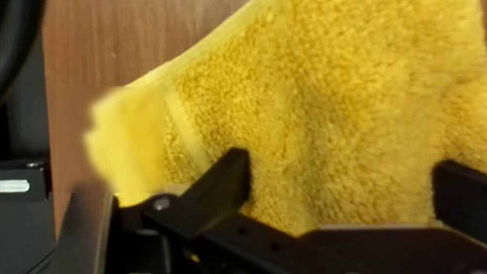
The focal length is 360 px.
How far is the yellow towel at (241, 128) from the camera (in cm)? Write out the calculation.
Actual span ~ 16.5 cm
Endpoints: (101, 174), (485, 48)
Span in the image = sqrt((485 - 101)**2 + (174 - 48)**2) = 404 px
Depth = focal length * actual span / span in the image = 360 * 16.5 / 404 = 14.7 cm
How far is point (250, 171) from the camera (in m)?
0.148
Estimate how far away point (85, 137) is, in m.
0.170
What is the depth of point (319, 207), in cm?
14.7
